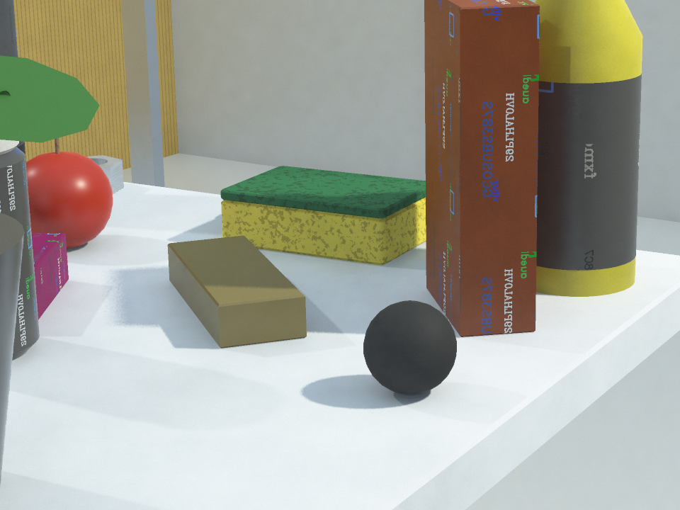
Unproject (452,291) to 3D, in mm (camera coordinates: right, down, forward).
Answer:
(58, 19, 816)

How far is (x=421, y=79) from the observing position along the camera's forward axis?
15.560 ft

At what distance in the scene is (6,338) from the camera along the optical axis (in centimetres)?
60.3

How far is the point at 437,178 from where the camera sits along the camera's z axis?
2.737ft

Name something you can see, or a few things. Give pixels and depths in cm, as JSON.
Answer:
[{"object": "block", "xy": [236, 292], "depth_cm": 80.8}, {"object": "box", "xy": [482, 162], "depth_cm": 78.0}]

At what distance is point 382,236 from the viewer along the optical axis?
92.3 cm

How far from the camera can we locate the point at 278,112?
16.664 feet

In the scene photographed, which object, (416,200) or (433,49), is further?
(416,200)

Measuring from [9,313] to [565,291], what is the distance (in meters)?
0.36

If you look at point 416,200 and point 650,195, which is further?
point 650,195

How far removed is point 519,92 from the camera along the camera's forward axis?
773 millimetres

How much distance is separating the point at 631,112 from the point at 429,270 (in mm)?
137

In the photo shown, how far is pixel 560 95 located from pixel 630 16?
0.06m

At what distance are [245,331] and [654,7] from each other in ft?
11.98

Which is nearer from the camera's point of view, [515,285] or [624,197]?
[515,285]

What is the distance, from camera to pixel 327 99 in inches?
195.16

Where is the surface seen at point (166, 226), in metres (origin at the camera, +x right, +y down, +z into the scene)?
(-0.111, -0.018, 1.024)

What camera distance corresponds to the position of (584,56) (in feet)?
2.71
